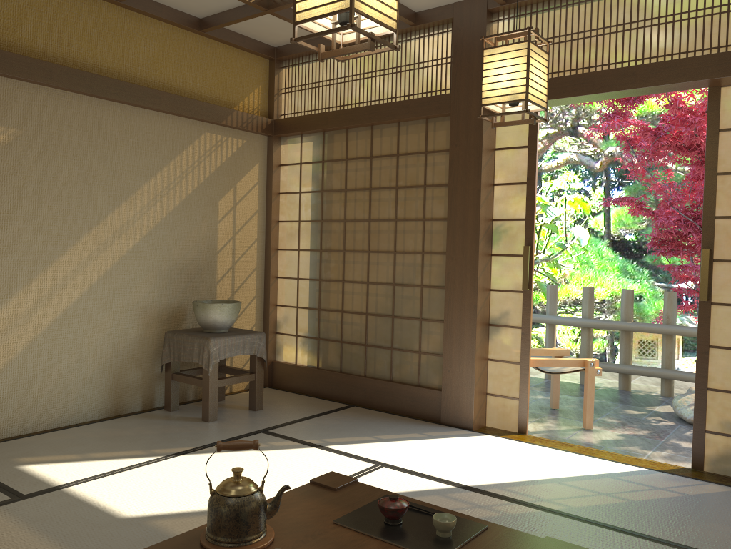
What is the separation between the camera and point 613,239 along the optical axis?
31.9 ft

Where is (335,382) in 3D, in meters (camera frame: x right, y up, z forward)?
(-0.24, -0.89, 5.22)

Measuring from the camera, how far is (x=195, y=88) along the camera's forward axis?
499cm

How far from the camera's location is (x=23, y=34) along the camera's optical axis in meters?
3.95

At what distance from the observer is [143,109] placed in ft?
15.2

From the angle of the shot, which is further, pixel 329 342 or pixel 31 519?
pixel 329 342

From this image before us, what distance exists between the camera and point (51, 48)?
4.09 m

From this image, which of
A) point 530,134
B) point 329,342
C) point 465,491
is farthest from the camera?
point 329,342

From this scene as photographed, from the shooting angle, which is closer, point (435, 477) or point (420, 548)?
point (420, 548)

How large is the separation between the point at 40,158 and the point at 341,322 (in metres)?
2.50

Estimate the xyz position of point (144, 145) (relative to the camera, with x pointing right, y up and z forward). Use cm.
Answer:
(-162, 95, 465)

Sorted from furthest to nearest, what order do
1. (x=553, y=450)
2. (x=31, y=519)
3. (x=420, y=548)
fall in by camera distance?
(x=553, y=450)
(x=31, y=519)
(x=420, y=548)

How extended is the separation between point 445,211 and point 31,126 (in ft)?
9.23

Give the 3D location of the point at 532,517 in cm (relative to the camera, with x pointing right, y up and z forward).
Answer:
(77, -113, 294)

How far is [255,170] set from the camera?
5.53 meters

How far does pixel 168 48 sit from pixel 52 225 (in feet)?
5.32

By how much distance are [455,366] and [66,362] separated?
2.66m

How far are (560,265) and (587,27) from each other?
6405 millimetres

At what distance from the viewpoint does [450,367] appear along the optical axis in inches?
178

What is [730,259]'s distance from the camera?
3.62m

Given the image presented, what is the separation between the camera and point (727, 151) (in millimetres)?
3627

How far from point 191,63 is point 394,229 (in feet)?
6.72

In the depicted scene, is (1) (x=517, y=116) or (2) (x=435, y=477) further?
(1) (x=517, y=116)
